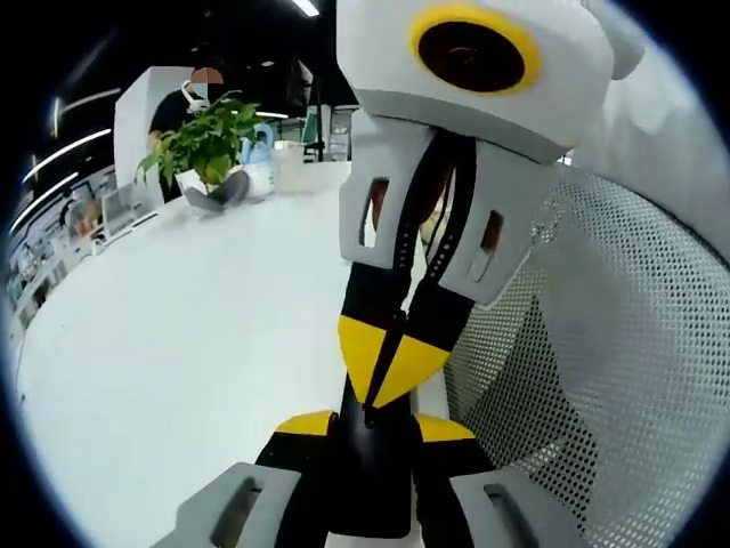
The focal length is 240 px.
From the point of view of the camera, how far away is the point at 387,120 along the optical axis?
2.83 inches

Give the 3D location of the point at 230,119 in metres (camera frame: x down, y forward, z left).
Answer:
(-0.440, 0.396, 0.366)

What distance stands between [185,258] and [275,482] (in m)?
0.371

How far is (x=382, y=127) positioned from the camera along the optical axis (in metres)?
0.074

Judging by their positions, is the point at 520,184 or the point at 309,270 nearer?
the point at 520,184

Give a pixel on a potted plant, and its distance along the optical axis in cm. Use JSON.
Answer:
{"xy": [207, 143], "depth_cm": 38.6}

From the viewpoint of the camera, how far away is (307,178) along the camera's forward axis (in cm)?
76.3

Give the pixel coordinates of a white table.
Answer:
(170, 343)

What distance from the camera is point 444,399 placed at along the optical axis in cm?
13.6

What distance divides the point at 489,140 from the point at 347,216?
61mm

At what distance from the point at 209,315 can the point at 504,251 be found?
237 mm

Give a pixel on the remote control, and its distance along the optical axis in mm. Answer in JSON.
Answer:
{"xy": [367, 485], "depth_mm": 76}

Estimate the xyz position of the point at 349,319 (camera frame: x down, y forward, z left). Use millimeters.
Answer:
(10, 97, 11)

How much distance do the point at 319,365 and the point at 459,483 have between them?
12.3 centimetres

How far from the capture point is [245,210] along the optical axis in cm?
46.1

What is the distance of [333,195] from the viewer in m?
0.533

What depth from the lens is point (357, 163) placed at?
3.21 inches

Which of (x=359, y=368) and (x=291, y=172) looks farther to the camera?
(x=291, y=172)

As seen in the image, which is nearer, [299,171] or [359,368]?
[359,368]

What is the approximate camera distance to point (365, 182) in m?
0.083
